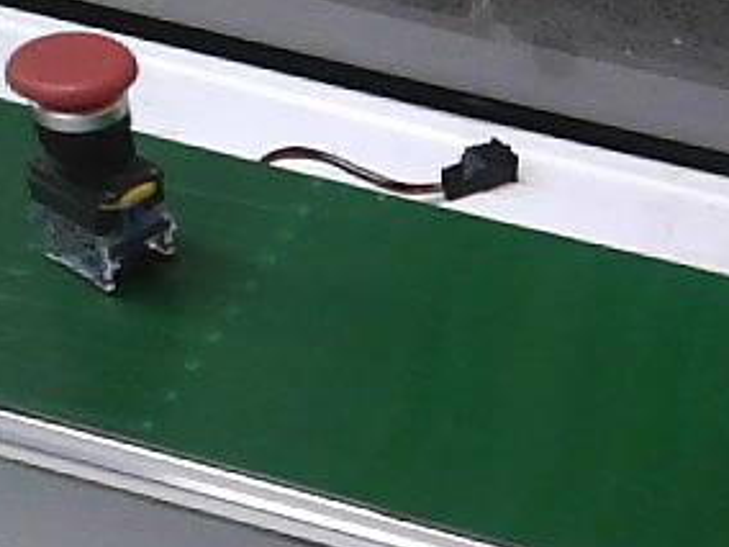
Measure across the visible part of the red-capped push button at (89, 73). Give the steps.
Real size ≈ 3.6 cm
Opposite edges: (9, 66), (134, 78)
Apparent size = √((134 − 9)² + (78 − 66)²) = 126 px
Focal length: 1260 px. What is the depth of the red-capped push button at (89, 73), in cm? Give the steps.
Depth = focal length × real size ÷ apparent size = 1260 × 3.6 ÷ 126 = 36.0 cm
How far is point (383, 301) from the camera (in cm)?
43.1
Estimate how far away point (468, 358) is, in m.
0.414
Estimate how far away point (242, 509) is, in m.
0.373
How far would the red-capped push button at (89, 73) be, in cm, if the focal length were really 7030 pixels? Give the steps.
Depth = focal length × real size ÷ apparent size = 7030 × 3.6 ÷ 126 = 200.9 cm
